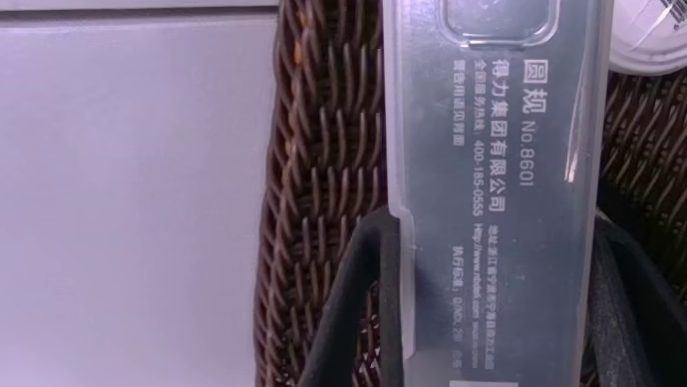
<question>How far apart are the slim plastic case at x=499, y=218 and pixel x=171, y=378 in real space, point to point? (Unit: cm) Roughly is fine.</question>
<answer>The Euclidean distance from the slim plastic case at x=499, y=218 to pixel x=171, y=378 measures 17 centimetres.</answer>
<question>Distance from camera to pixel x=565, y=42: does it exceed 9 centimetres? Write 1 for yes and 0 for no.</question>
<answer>1</answer>
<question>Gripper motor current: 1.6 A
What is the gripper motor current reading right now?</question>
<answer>It reads 1.6 A.</answer>
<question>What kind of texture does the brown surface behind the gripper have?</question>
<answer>It has a woven, wicker-like texture.</answer>
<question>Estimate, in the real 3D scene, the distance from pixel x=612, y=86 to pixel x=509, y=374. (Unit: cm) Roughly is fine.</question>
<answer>The real-world distance between pixel x=612, y=86 and pixel x=509, y=374 is approximately 12 centimetres.</answer>
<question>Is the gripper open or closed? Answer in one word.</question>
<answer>Open</answer>
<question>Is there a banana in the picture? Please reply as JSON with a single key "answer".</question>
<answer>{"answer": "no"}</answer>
